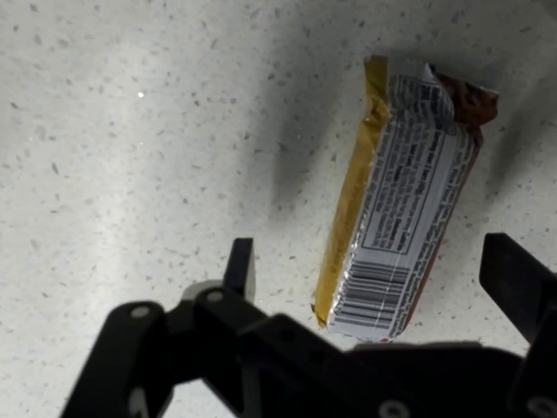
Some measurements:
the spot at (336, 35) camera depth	16 cm
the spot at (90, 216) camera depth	19 cm
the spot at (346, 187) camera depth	18 cm
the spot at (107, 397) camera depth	8 cm
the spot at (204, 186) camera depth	18 cm
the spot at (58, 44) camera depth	16 cm
